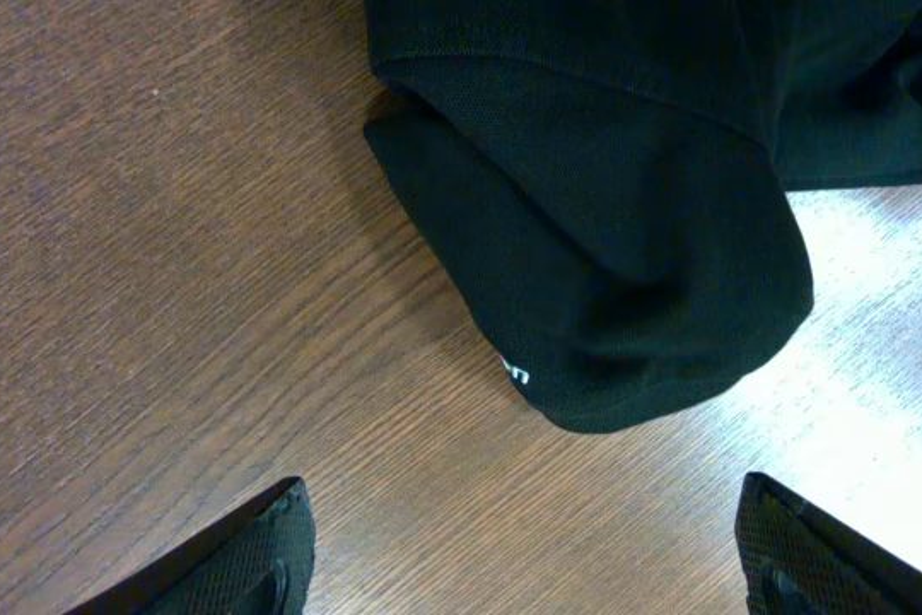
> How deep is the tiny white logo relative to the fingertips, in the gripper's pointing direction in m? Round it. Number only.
0.08
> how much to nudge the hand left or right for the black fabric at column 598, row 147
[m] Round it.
right by 0.02
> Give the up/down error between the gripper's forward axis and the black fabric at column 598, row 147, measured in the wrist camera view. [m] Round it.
up by 0.05
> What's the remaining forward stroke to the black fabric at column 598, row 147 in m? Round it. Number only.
0.08
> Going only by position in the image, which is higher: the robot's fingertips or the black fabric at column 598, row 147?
the black fabric at column 598, row 147
